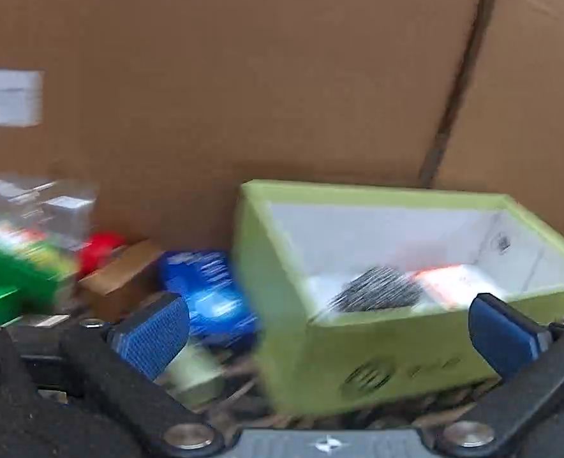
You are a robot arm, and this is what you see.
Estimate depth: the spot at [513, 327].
about 10.5 centimetres
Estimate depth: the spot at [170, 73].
about 31.8 centimetres
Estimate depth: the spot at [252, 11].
about 31.3 centimetres
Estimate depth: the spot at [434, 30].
about 36.6 centimetres
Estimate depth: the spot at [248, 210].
about 35.6 centimetres
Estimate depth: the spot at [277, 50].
about 33.5 centimetres
